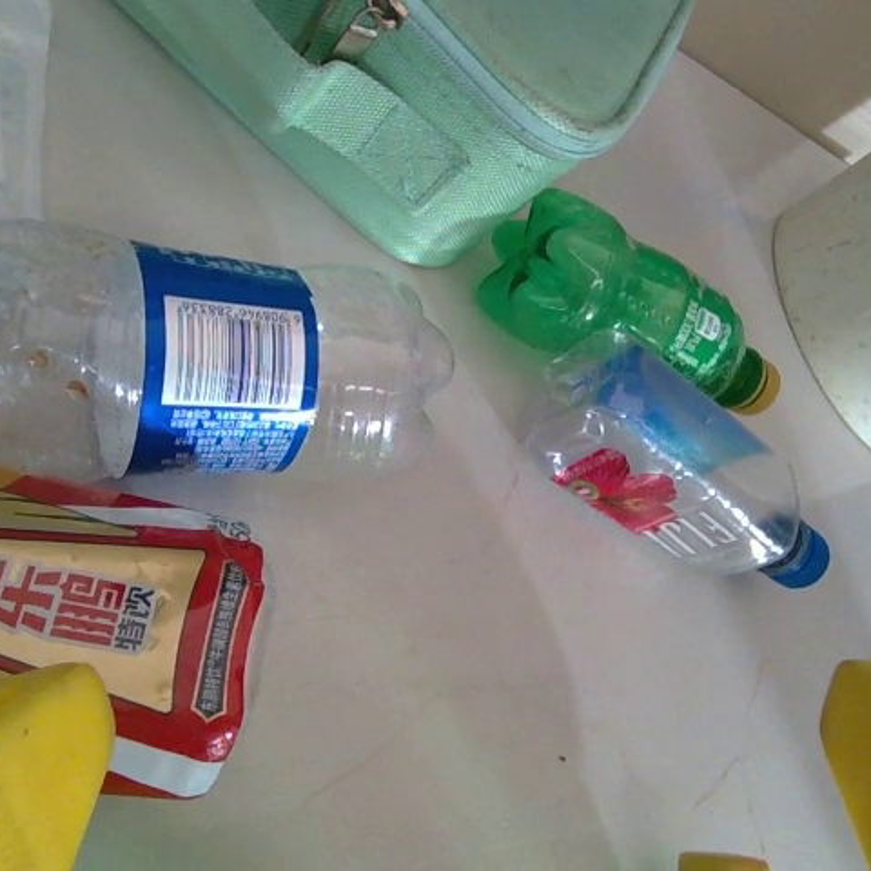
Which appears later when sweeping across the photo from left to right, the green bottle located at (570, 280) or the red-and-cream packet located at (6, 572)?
The green bottle.

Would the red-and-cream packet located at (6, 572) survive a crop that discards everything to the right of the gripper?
Yes.

